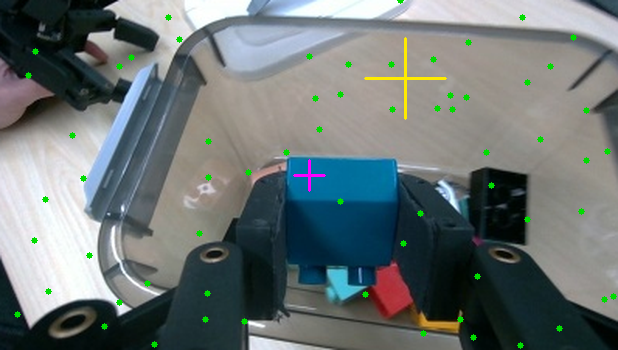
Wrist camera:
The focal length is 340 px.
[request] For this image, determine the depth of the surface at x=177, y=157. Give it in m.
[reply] 0.184
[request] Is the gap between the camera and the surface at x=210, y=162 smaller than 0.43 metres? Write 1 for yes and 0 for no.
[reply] 1
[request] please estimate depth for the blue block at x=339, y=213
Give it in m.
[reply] 0.096
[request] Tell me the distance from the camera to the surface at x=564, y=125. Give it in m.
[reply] 0.195
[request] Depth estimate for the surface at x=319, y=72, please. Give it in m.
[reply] 0.221
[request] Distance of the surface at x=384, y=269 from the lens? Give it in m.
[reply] 0.217
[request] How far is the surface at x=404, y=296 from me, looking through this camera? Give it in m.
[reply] 0.208
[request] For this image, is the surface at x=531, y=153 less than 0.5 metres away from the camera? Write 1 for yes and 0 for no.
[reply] 1
